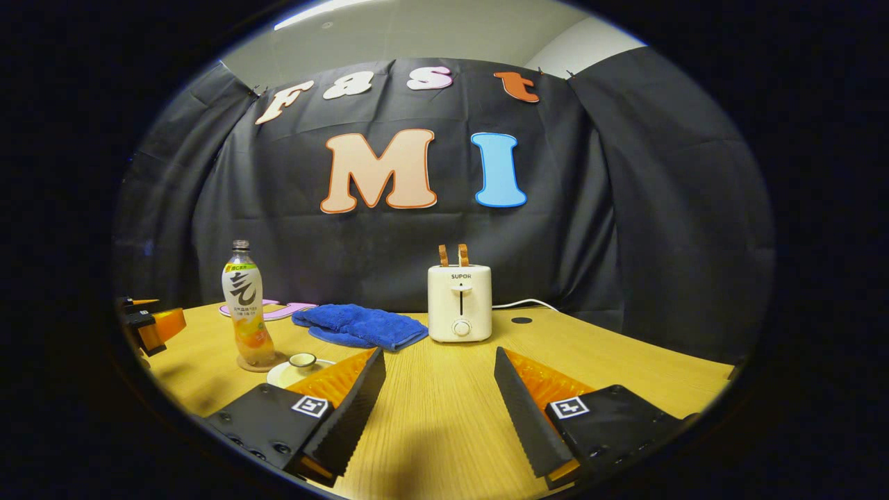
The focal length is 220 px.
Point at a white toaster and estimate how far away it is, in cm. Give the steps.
Pixel: (458, 283)
Edges: (428, 303), (491, 303)
Size in the image = 491 - 428 = 63 px
Real size ≈ 13.0 cm
Depth = focal length × real size / size in the image = 220 × 13.0 / 63 = 45.4 cm
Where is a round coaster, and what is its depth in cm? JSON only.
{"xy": [276, 362], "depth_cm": 26.0}
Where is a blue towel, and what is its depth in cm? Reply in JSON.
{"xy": [350, 325], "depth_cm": 46.7}
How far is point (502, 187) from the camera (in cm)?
69.1
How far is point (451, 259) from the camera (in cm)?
71.5
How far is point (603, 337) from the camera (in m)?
0.362
